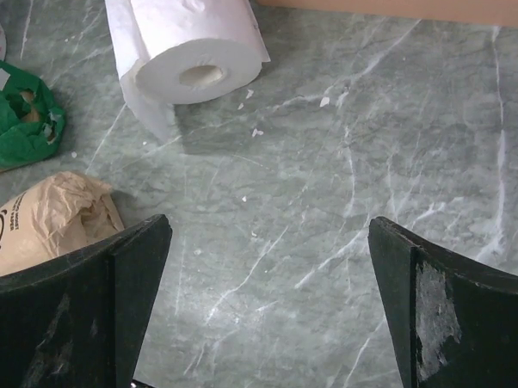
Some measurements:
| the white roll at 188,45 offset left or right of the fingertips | 0.068 m to the left |
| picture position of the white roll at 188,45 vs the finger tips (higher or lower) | higher |
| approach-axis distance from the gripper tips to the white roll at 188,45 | 0.157 m |
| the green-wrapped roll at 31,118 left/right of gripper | left |
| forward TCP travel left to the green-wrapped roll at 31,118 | 0.203 m |
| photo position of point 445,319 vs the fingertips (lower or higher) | lower |
